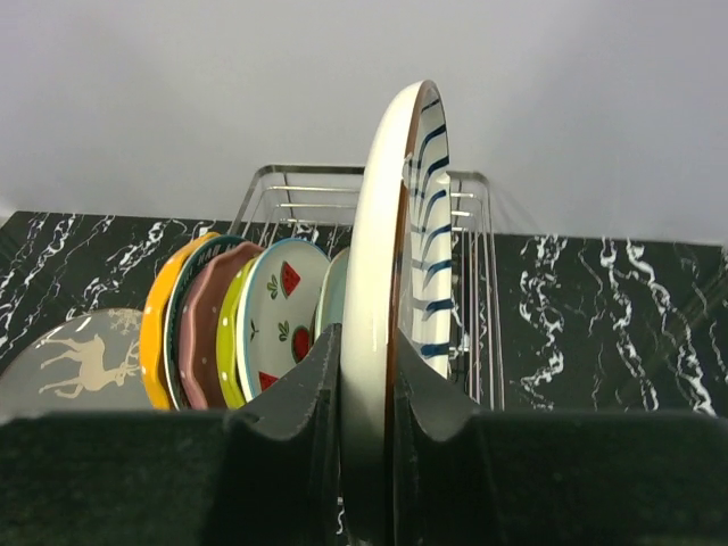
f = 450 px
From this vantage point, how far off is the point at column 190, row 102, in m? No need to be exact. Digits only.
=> 0.53
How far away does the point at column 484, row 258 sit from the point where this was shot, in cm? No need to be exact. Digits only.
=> 62
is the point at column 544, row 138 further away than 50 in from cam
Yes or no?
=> No
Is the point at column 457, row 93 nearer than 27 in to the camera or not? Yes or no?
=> Yes
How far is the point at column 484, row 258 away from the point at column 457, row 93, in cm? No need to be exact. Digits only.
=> 23
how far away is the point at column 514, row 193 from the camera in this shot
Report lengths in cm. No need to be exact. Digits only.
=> 59
